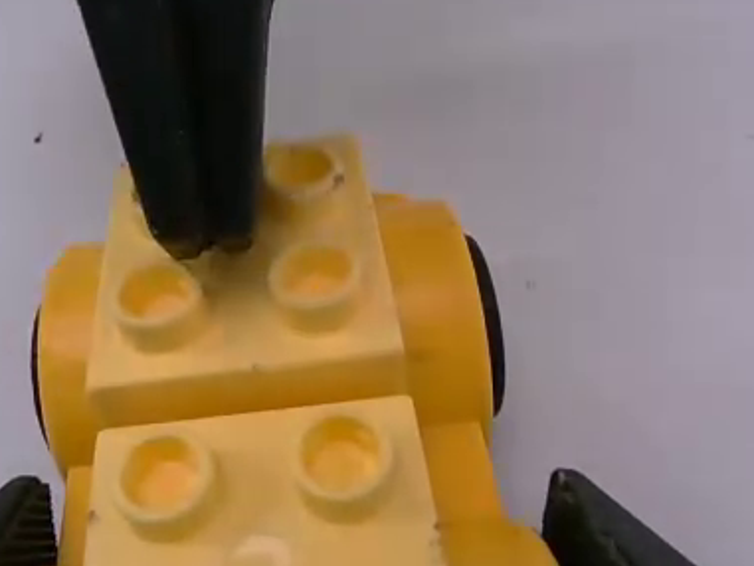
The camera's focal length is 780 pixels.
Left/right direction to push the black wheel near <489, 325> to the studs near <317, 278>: left.
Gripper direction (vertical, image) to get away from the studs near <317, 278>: down.
